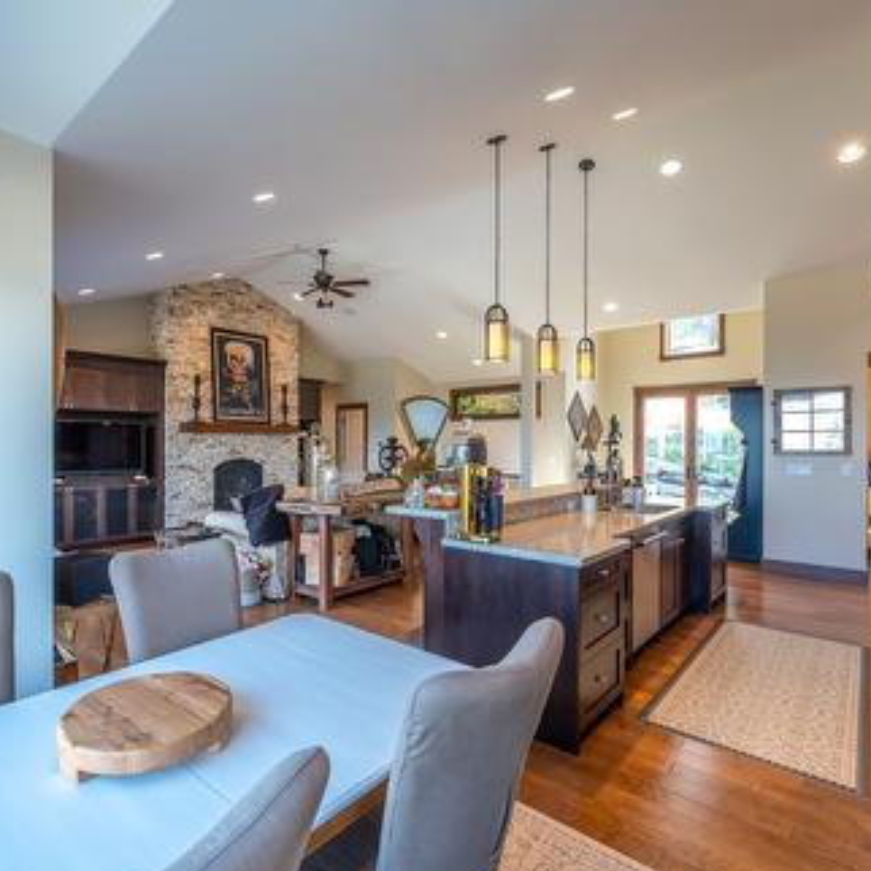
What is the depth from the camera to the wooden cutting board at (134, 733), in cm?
116.7
